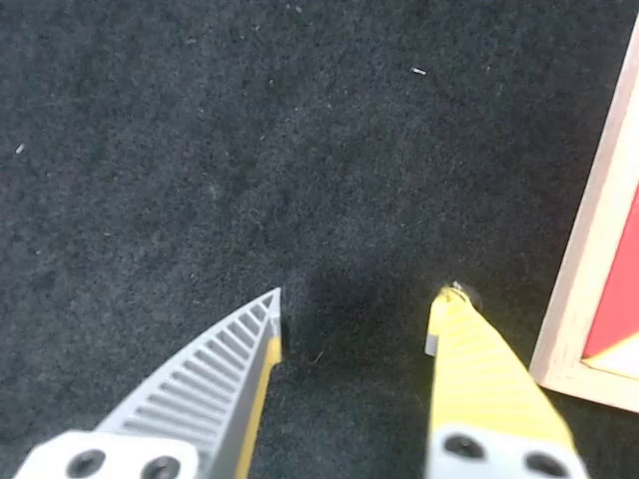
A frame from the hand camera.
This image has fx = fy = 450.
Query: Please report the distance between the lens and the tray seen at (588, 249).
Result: 0.135 m, roughly.
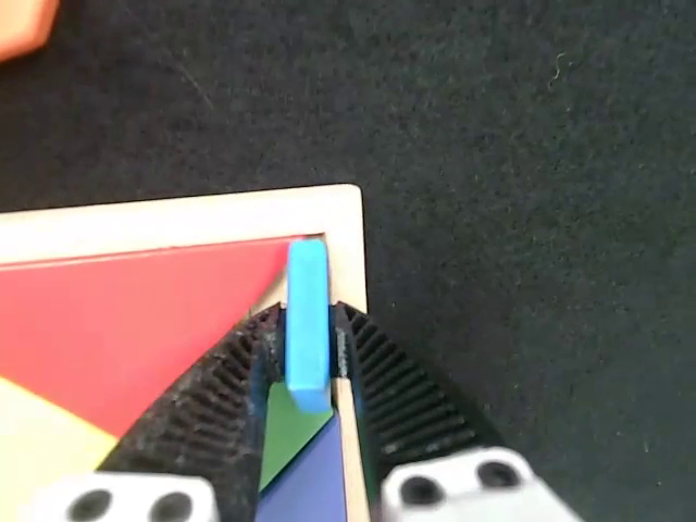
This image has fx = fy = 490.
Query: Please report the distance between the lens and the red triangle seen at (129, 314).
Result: 0.125 m, roughly.
